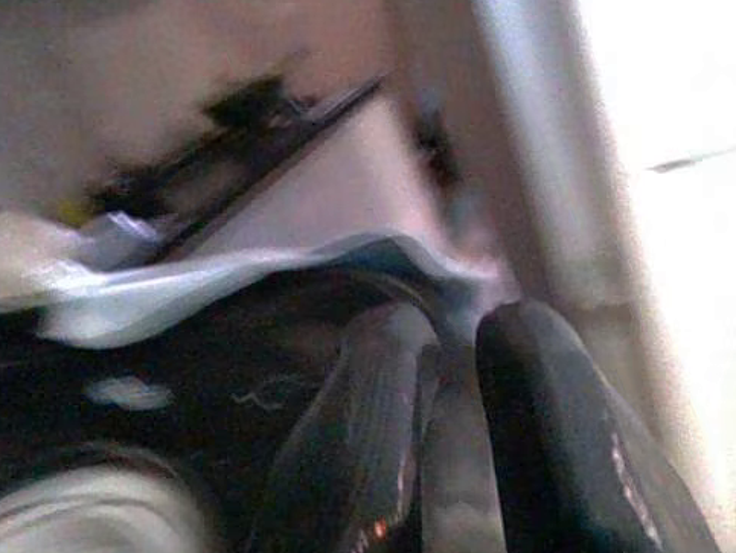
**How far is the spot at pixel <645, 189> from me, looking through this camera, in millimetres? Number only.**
335

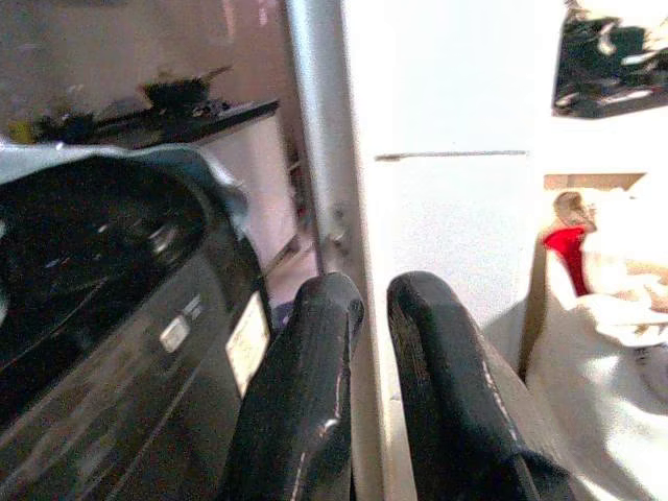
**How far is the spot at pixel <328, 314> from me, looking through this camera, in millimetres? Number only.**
78

